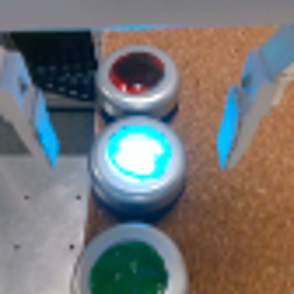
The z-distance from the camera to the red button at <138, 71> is 11.2 inches.
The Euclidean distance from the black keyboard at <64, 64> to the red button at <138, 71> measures 60.4 inches.
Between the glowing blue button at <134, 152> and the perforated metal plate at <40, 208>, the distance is 21.1 inches.
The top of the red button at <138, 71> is 1.7 inches above the tabletop.
